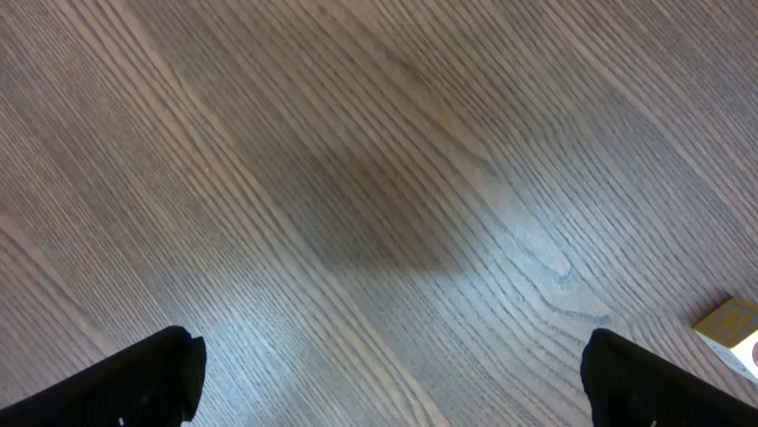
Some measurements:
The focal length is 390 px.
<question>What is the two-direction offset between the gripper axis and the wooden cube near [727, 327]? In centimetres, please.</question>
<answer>right by 19.2 cm, down by 7.7 cm</answer>
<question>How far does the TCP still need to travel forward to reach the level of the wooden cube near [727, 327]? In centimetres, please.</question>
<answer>approximately 9.2 cm</answer>
